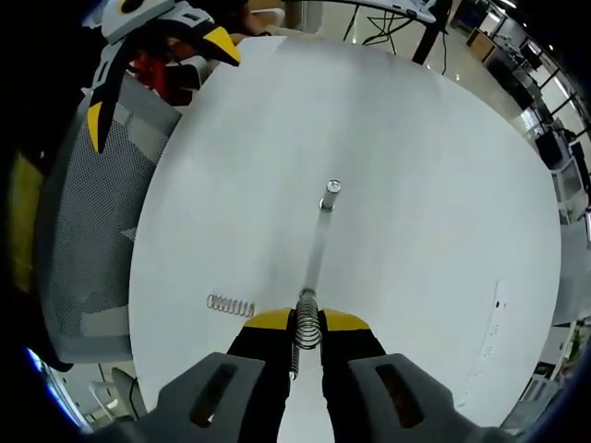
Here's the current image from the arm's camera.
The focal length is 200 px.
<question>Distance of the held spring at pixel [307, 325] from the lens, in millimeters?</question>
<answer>about 103mm</answer>
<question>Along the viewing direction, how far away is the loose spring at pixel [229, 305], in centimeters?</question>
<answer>about 19.1cm</answer>
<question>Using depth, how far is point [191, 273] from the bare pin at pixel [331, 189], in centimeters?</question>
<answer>about 18.1cm</answer>
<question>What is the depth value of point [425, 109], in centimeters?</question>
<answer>about 24.0cm</answer>
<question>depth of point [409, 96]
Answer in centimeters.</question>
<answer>about 24.5cm</answer>
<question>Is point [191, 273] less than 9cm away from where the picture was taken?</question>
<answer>no</answer>
